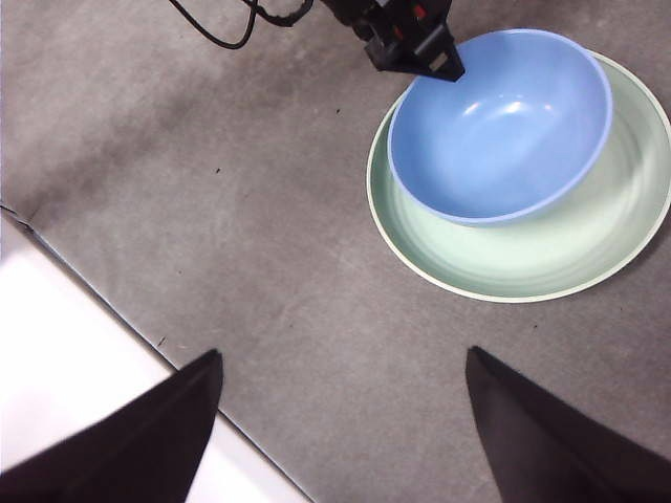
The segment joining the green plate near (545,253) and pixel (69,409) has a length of 39.6 cm.
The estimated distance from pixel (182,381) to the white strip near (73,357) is 37.6 cm.
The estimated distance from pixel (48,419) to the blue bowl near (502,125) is 44.3 cm.
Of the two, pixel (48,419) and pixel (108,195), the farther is pixel (108,195).
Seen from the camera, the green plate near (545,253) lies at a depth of 32.3 cm.
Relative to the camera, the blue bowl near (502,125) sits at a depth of 36.4 cm.
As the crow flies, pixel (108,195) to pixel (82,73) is 18.0 cm.
